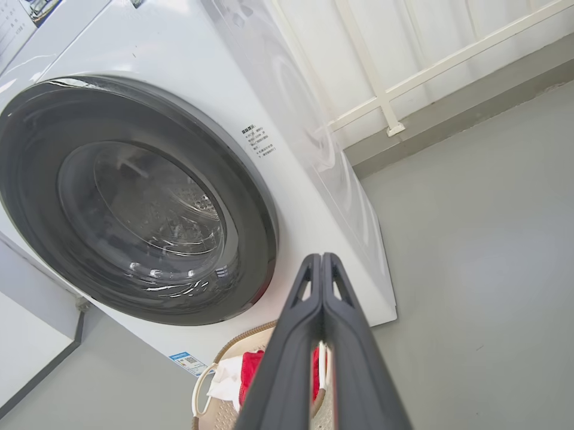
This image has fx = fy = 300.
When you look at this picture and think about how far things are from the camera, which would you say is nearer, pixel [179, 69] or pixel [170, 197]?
pixel [179, 69]
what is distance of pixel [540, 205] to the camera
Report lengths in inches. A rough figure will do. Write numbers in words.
twenty-five inches
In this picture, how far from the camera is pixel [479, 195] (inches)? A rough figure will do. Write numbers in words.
thirty-one inches
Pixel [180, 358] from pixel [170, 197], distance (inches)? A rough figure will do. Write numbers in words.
nineteen inches
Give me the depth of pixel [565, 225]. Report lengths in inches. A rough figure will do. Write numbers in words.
twenty-two inches
